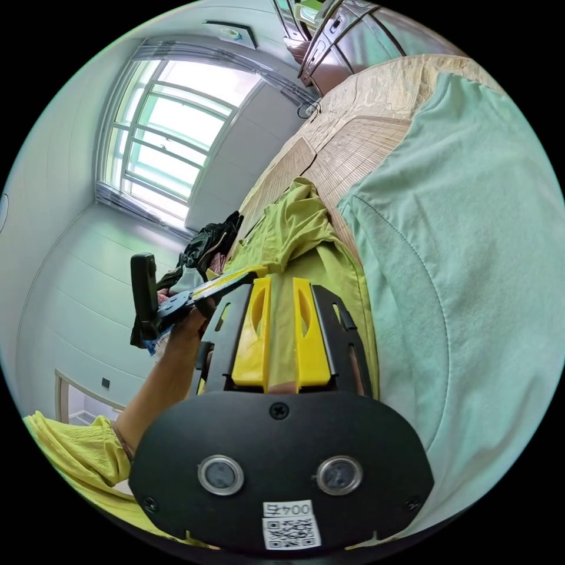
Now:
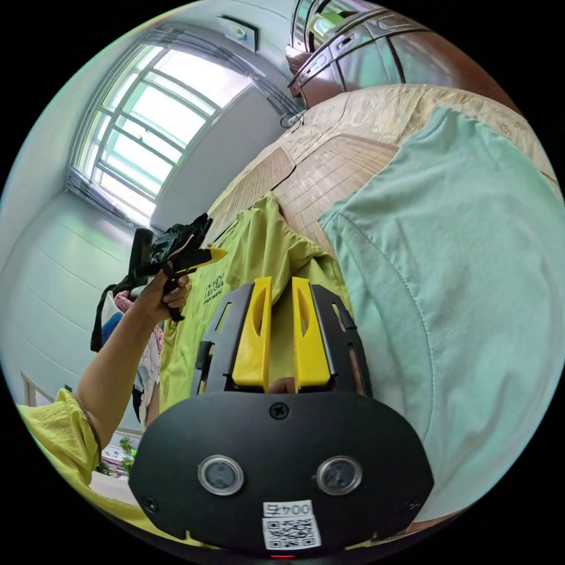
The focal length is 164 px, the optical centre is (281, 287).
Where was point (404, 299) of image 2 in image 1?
[420, 282]
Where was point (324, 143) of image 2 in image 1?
[341, 128]
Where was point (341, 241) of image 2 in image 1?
[358, 224]
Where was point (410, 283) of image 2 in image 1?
[428, 263]
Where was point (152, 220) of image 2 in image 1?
[187, 222]
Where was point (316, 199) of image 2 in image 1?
[336, 184]
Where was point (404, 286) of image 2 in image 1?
[421, 267]
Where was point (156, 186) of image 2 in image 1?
[187, 189]
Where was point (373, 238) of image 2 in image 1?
[389, 218]
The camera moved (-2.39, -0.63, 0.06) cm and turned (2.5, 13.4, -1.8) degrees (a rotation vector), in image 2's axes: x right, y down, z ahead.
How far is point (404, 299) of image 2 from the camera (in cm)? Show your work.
Match in image 1: (420, 282)
Lens distortion: too large to triangulate
Estimated depth ≈ 10.9 cm
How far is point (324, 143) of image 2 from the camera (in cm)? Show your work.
Match in image 1: (341, 128)
Lens distortion: too large to triangulate
Estimated depth ≈ 40.2 cm
